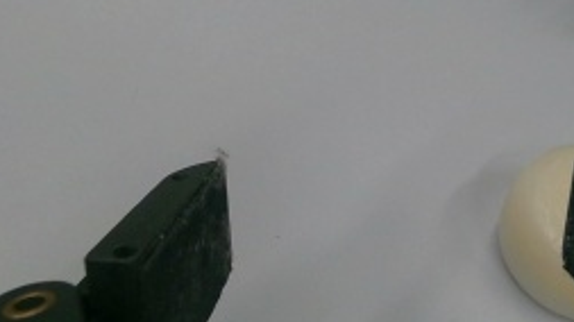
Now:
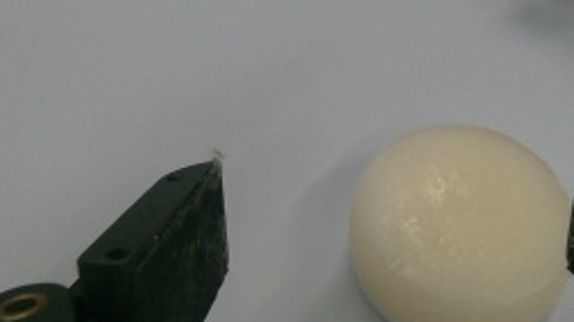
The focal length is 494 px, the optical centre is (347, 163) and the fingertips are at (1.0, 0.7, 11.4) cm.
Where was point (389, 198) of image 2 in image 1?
[540, 202]
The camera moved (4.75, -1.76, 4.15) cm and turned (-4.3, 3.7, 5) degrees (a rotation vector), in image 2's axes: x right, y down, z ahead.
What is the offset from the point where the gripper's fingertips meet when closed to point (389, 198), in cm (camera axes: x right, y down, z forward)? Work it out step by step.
Same point in image 1: (540, 202)
Lens distortion: small
Corrected for the turn = (540, 202) rotated by (4.3, -3.7, -5) degrees = (505, 149)
Parallax in x = 505 - 389 = 116 px
Pixels from centre = 505 - 347 = 158 px
Depth = (focal length × move right - pixels from centre × move ahead) / parallax = (494 × 4.75 - 158 × 4.15) / 116 = (2346.5 - 655.7) / 116 = 1690.8 / 116 = 14.6 cm
Right of the camera = (x - centre x) × depth / focal length = (389 - 347) × 14.6 / 494 = 1.2 cm
Down from the camera = (y - centre y) × depth / focal length = (198 - 163) × 14.6 / 494 = 1.0 cm
From the fingertips = (right, down, depth) - fingertips = (1.2, 1.0, 14.6) - (1.0, 0.7, 11.4) = (0.2, 0.3, 3.2) cm
Between the fingers? no
